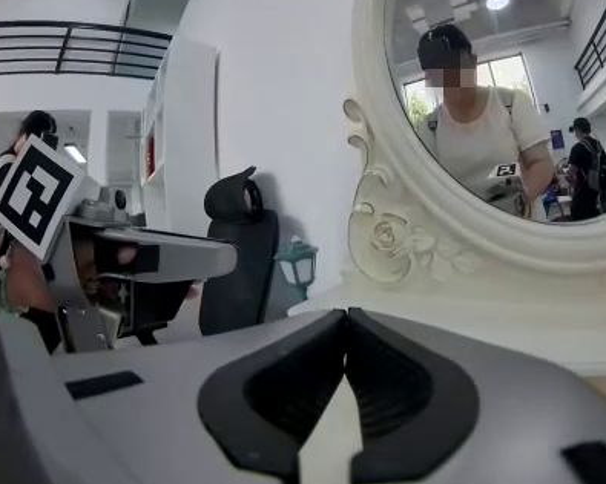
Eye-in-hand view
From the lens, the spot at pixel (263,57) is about 0.680 metres away.
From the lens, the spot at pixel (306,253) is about 0.406 metres away.
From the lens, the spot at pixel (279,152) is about 0.679 metres away.
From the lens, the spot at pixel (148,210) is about 1.535 metres away.
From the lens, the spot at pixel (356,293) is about 0.403 metres away.
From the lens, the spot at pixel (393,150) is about 0.291 metres away.
